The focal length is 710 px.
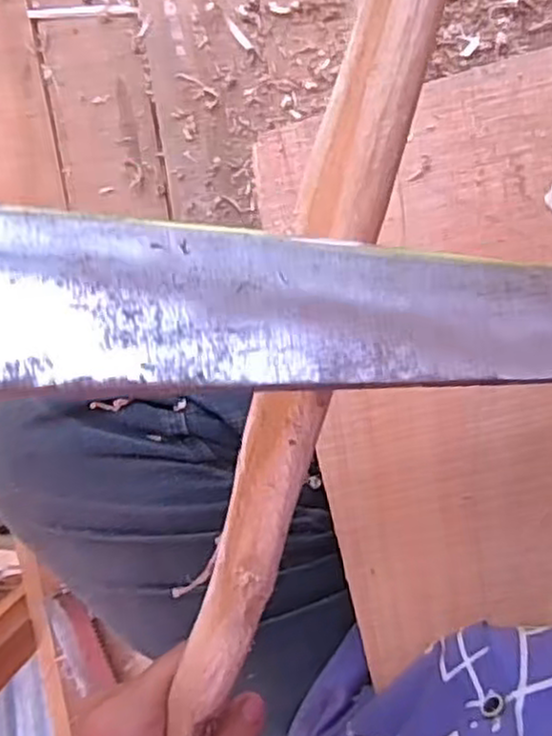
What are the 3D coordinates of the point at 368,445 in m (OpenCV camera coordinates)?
(0.052, 0.043, 0.397)

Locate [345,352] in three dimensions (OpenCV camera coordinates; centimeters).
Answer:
(1.9, -0.4, 18.9)

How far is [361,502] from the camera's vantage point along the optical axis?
40.1 centimetres

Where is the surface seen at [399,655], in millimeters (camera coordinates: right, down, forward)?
(69, 159, 396)

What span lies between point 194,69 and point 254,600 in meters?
0.45

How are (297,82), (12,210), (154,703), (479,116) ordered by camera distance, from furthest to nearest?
1. (297,82)
2. (479,116)
3. (154,703)
4. (12,210)

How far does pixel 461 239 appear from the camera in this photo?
387mm

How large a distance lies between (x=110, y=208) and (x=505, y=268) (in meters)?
0.45

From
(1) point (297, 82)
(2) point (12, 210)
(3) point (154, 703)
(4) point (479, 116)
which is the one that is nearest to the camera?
(2) point (12, 210)

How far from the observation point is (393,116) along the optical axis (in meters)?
0.19

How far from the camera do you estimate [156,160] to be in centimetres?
58.4

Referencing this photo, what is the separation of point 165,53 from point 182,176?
94 mm

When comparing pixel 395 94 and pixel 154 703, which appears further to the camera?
pixel 154 703

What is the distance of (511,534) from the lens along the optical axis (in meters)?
0.38

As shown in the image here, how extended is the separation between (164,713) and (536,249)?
0.29 m

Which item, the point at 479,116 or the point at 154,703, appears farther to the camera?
the point at 479,116

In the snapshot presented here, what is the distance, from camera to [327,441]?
15.84 inches

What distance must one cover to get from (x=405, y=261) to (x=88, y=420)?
0.24 m

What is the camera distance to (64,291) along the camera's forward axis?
0.561 feet

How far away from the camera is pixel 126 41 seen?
56.9 cm

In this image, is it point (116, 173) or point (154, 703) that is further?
point (116, 173)

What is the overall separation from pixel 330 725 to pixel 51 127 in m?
0.49

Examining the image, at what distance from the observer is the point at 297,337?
186 millimetres
